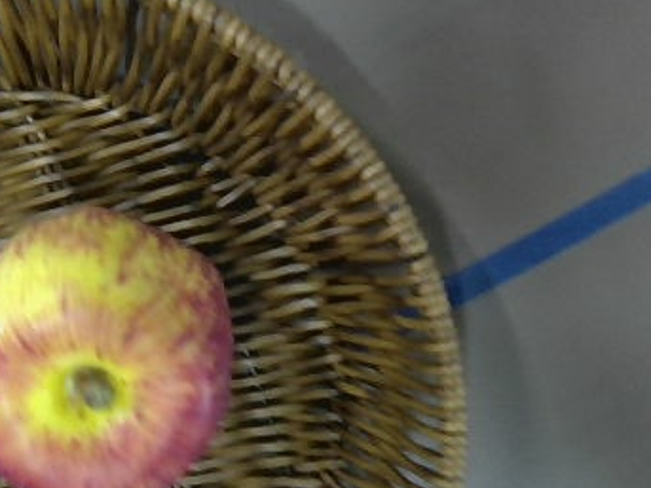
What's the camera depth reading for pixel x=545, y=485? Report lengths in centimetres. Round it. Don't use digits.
Twenty-nine centimetres.
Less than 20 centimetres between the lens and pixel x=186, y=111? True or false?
False.
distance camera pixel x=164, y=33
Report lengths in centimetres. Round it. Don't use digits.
Twenty-four centimetres.
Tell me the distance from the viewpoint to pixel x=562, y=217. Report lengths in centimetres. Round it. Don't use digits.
Twenty-seven centimetres.
